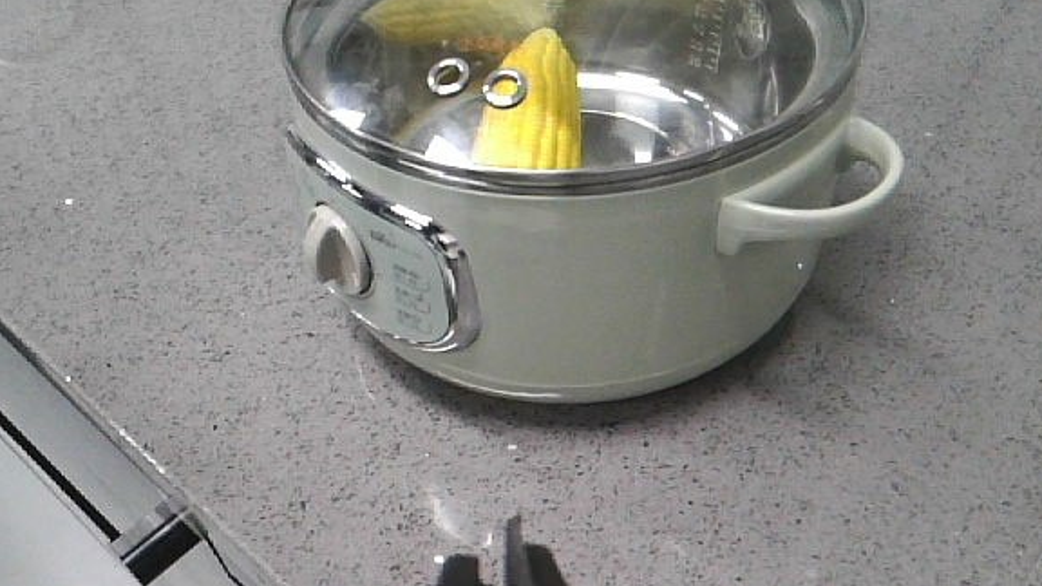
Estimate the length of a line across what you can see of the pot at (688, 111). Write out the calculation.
Actual size ≈ 23.0 cm
Edges: (297, 183), (896, 183)
Apparent size = 896 − 297 = 599 px
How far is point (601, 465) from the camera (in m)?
0.392
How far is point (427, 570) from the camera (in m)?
0.366
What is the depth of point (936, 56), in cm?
58.1
